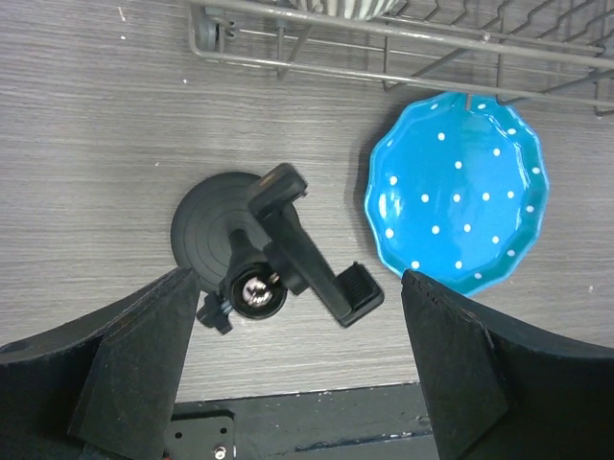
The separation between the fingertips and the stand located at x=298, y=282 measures 1.0 centimetres.
